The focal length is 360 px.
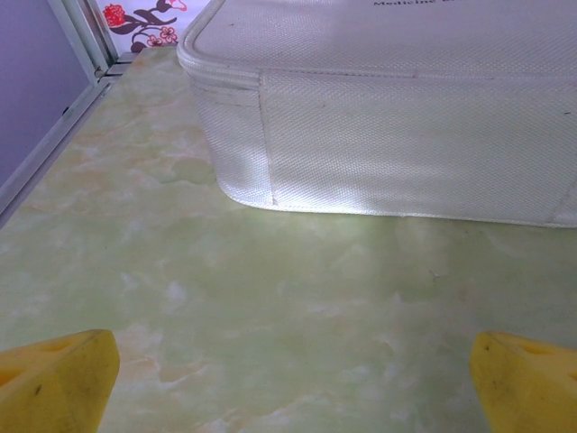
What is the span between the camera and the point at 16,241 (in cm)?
22.4

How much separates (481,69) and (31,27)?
40.4 centimetres

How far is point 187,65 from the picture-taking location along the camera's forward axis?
17.2 cm

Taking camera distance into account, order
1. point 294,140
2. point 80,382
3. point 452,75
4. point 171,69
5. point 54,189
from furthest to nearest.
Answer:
point 171,69
point 54,189
point 294,140
point 452,75
point 80,382

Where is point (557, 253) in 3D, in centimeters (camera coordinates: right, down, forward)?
(14.5, 2.0, 18.9)

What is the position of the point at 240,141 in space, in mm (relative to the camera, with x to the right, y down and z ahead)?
(-26, -40, 188)

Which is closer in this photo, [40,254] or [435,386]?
[435,386]

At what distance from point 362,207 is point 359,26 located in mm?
96

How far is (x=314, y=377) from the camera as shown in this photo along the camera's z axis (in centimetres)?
15.7

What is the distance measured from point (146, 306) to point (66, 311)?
0.044m

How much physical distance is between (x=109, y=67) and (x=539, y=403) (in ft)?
1.607

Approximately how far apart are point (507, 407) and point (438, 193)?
0.130 metres

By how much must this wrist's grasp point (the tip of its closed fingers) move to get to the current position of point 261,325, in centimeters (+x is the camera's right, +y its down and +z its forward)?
(-1.4, 2.4, 7.9)

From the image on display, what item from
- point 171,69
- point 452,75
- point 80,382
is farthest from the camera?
point 171,69

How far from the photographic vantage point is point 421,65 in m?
0.152

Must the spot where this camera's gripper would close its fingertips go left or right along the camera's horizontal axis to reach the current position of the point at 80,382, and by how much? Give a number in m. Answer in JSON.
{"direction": "left", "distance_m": 0.048}

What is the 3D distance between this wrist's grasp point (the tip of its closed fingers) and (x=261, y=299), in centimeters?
9.1

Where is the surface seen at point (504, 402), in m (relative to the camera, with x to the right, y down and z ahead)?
(0.050, 0.043, 0.080)

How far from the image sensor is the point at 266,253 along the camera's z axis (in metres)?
0.203

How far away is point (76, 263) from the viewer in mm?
208

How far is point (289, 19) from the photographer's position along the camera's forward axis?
0.189 metres

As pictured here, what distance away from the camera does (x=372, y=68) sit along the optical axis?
15.4cm

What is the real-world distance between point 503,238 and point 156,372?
0.195m

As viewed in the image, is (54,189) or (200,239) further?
(54,189)

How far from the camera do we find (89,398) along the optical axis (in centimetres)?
8.3

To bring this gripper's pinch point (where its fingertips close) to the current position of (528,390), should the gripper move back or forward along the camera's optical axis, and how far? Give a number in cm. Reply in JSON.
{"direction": "back", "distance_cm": 2.3}

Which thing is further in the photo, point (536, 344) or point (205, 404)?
point (205, 404)
